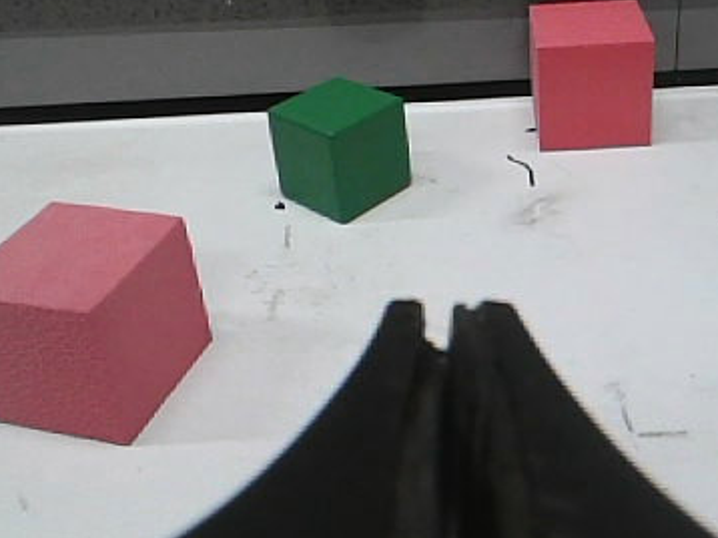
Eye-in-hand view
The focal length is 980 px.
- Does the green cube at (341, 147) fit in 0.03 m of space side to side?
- no
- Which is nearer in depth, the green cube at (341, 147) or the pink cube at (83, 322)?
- the pink cube
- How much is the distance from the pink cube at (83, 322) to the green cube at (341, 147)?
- roughly 16 cm
